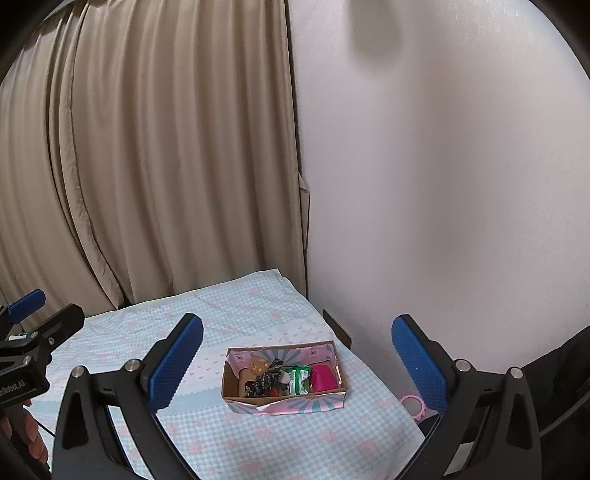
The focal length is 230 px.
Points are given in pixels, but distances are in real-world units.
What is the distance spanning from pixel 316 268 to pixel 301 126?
0.66 m

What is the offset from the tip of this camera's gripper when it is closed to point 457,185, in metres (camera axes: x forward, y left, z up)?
(0.225, -0.328, 0.165)

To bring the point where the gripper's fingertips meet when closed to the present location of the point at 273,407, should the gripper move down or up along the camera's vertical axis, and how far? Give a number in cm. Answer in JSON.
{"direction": "down", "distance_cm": 33.8}

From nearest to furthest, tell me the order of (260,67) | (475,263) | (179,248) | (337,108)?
(475,263), (337,108), (260,67), (179,248)

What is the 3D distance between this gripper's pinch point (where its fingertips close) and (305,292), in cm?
112.6

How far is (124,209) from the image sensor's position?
0.78 metres

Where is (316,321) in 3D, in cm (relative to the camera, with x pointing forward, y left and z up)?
(78.5, -8.3, -25.7)

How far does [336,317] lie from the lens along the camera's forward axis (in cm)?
99.3

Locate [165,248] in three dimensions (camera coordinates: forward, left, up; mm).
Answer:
(961, 616, 5)

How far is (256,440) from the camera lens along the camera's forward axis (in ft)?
1.30

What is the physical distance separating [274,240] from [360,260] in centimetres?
52.1

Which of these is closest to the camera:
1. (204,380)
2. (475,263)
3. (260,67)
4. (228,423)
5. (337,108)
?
(475,263)

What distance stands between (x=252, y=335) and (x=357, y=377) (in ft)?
1.27

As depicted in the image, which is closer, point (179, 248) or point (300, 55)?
point (300, 55)

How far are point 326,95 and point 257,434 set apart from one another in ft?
3.41

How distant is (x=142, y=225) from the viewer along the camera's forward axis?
864 millimetres

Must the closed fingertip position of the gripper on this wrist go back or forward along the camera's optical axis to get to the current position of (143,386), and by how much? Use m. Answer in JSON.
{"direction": "back", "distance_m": 0.074}

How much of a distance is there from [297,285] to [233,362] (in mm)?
682

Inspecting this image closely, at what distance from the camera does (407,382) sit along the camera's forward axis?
1.965 ft

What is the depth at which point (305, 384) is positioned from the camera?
0.51m

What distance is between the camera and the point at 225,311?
33.27 inches

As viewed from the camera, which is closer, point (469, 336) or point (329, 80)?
point (469, 336)

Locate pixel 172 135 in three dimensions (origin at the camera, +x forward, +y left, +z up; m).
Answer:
(0.765, 0.508, 0.479)

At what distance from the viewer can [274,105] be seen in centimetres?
84.2

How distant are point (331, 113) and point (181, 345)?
2.608ft

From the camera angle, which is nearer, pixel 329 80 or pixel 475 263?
pixel 475 263

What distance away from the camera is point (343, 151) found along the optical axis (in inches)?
26.71
